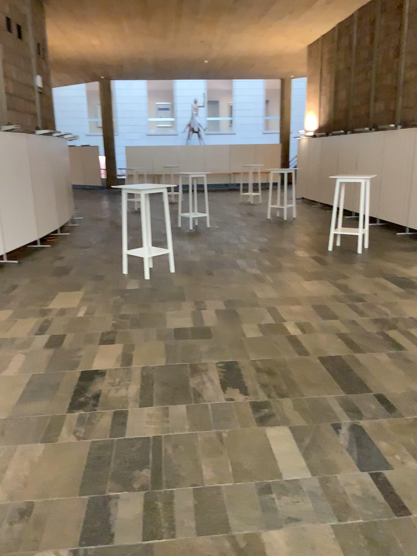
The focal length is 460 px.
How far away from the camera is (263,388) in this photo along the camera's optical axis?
3174 millimetres

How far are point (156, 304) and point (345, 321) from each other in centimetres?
194

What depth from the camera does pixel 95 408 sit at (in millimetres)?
2951

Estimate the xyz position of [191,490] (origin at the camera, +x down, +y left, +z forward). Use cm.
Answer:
(106, 8, 223)

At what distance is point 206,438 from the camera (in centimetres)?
263

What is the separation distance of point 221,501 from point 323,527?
47 centimetres

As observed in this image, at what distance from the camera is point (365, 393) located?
3090 millimetres

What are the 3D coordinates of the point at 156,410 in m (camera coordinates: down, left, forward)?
(0.88, 0.32, 2.93)

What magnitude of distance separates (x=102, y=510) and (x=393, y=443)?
1.59 meters

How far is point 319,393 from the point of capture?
3.10m

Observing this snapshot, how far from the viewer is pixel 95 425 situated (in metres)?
2.76

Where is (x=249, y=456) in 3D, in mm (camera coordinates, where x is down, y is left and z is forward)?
(987, -226, 2475)

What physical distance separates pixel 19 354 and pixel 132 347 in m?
0.91

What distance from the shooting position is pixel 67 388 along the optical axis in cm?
320

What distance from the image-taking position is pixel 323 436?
8.64 feet

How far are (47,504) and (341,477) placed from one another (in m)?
1.42

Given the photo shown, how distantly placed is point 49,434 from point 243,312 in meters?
2.41

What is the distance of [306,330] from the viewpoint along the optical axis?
13.8ft
